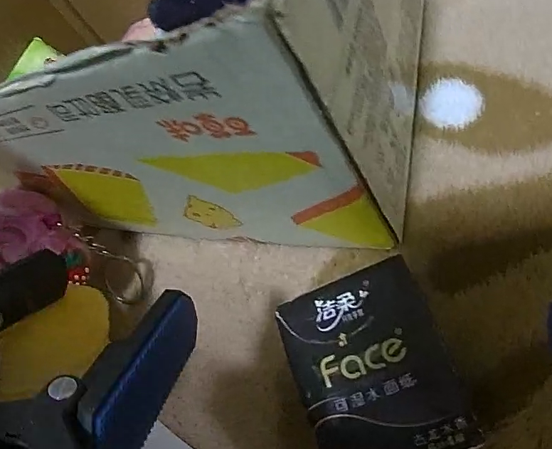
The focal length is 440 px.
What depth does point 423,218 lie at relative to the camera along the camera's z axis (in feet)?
0.502

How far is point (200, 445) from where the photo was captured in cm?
15.8

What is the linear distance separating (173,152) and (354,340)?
0.242 ft

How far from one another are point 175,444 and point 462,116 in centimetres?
17.8

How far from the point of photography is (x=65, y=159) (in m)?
0.139

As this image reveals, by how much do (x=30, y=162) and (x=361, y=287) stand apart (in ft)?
0.432

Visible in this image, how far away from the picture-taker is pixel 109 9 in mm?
263

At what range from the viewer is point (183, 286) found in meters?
0.190

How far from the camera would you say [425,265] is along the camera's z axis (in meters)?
0.146

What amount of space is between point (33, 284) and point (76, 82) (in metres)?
0.083

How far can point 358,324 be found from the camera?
5.02 inches

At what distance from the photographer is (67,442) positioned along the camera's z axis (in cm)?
6.3

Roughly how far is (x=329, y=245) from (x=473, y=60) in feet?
0.347

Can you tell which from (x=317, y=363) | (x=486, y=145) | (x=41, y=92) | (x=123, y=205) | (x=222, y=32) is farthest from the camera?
(x=123, y=205)

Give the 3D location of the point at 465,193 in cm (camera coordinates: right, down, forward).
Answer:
(6.9, -1.0, 14.9)

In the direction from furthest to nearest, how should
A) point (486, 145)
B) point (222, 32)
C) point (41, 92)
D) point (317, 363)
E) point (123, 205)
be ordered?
point (123, 205), point (486, 145), point (317, 363), point (41, 92), point (222, 32)

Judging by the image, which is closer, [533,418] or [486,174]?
[533,418]

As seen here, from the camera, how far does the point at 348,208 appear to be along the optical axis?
12.8 cm

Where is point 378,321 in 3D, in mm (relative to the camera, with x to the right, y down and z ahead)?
(29, 29, 125)

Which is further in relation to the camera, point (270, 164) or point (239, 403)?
point (239, 403)

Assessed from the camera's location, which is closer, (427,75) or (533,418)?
(533,418)

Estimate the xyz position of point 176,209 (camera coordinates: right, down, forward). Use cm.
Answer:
(-3.7, -0.5, 16.1)

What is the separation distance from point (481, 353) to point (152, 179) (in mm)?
118
